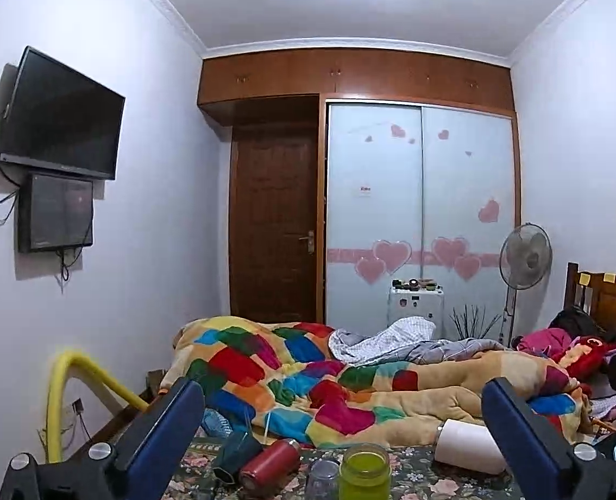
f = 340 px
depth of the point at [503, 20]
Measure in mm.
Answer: ~1591 millimetres
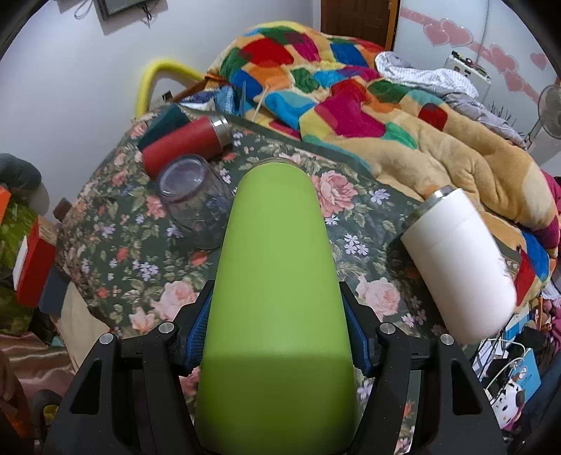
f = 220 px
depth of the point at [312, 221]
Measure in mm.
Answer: ~106 millimetres
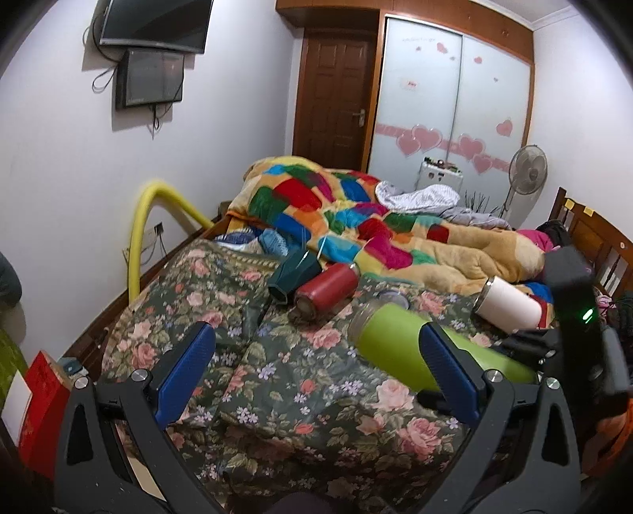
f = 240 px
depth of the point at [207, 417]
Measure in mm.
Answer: ~270 millimetres
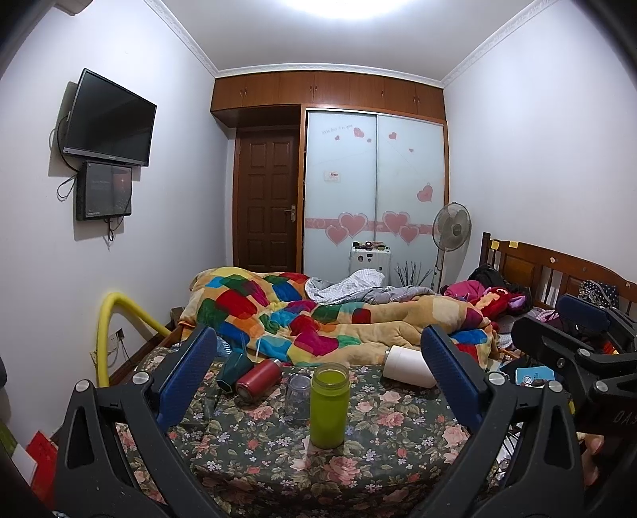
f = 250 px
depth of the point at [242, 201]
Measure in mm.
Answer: ~2978 millimetres
